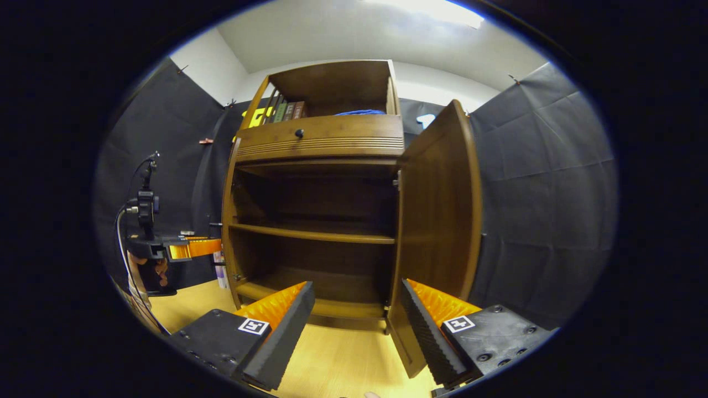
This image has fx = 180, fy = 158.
Query: What's the camera's distance to the shoe cabinet at pixel x=326, y=143?
Result: 32.2 centimetres.
Query: Taking the spot at pixel x=300, y=319 as the reference, how far behind it is the spot at pixel x=360, y=215 in depth?
Result: 49.7 centimetres.
Query: Camera-to-spot at pixel x=286, y=116 range?
Result: 48.2 centimetres.
Query: How far apart, point to point, are the spot at pixel x=370, y=93 and the shoe cabinet at pixel x=326, y=143?
Result: 35.0 centimetres.
Query: Say the depth of the spot at pixel x=292, y=310.
Result: 8.9 centimetres.
Query: Camera-to-spot at pixel x=323, y=124 range?
Result: 33.1 centimetres.
Query: Has the spot at pixel x=238, y=225 got more than 84 centimetres of space between it and the camera?
Result: Nope.
